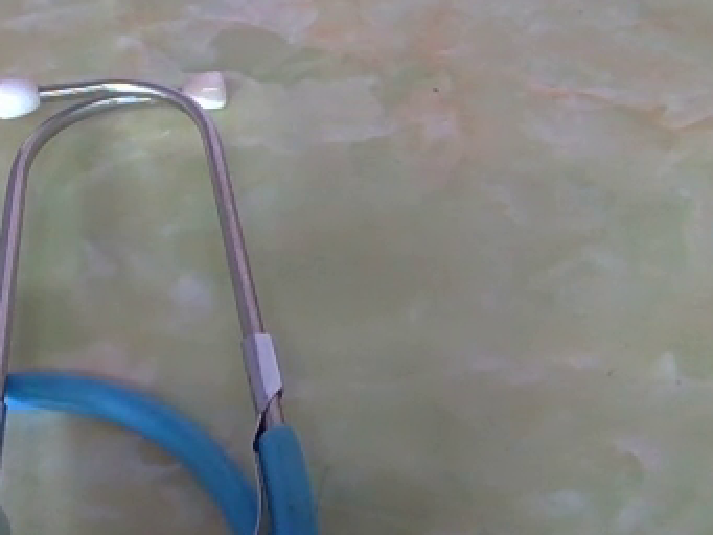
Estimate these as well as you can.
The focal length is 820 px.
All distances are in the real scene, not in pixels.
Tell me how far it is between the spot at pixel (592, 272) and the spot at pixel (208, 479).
The distance from the spot at pixel (592, 272) to the spot at pixel (208, 479) is 10.5 cm.
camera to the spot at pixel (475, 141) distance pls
Along the camera's viewing axis, the spot at pixel (475, 141) is 23.8 cm out.
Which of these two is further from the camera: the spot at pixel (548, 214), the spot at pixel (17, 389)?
Measured from the camera, the farther of the spot at pixel (548, 214) and the spot at pixel (17, 389) is the spot at pixel (548, 214).
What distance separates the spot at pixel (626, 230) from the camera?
The distance between the lens and the spot at pixel (626, 230) is 21.3 cm.
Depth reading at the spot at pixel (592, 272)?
The distance between the lens and the spot at pixel (592, 272) is 20.5 cm.
